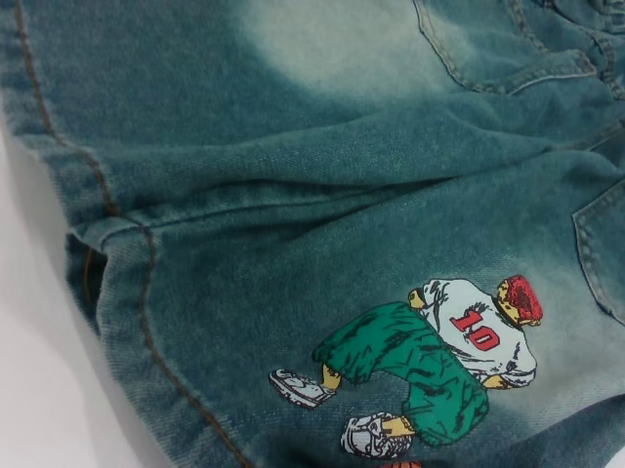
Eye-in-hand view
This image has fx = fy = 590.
1. How far does the surface at column 319, row 346 lie from the point of view of this shot? Answer in a sentence.
From where the picture was taken, the surface at column 319, row 346 is about 22.5 centimeters away.
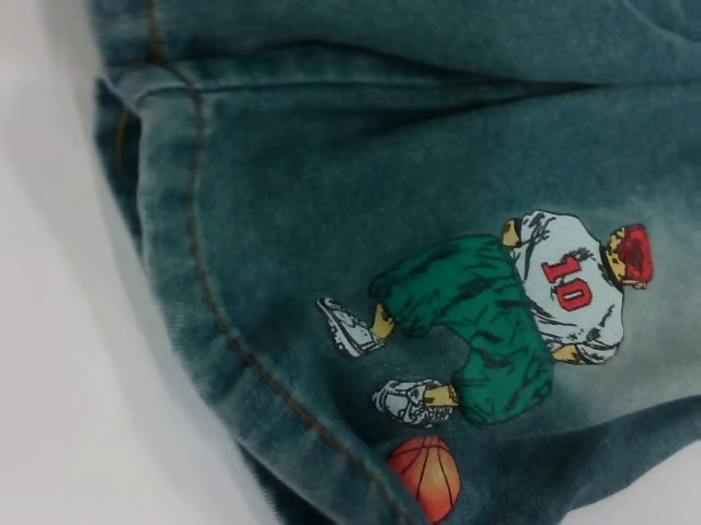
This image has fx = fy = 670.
2. How far does the surface at column 512, row 307 lie from the point of view of this shot? Answer in a sentence.
From where the picture was taken, the surface at column 512, row 307 is about 22.3 centimeters away.
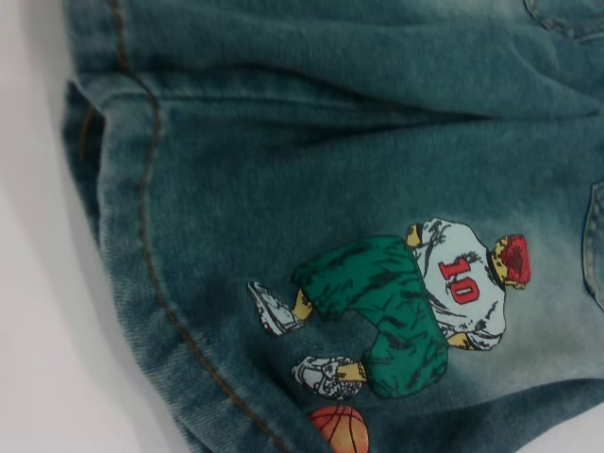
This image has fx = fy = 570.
3. How far does the surface at column 572, row 75 lie from the point of view of this shot? Answer in a sentence.
From where the picture was taken, the surface at column 572, row 75 is about 31.1 centimeters away.
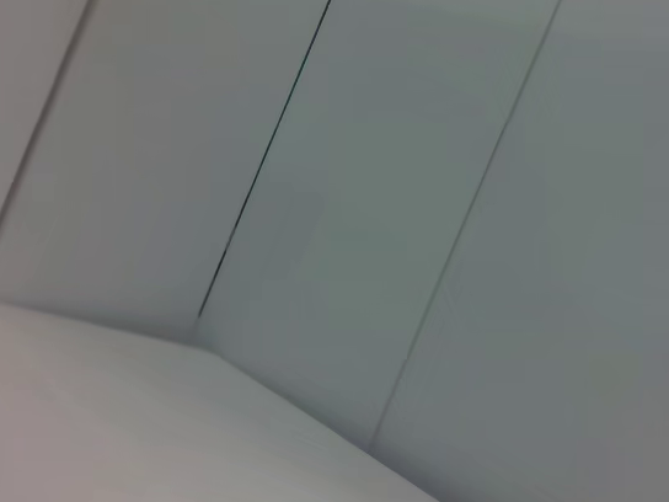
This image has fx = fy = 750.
4. How far does the surface at column 240, row 246 lie from the point of view of this shot? Answer in a sentence.
From where the picture was taken, the surface at column 240, row 246 is about 119.9 centimeters away.
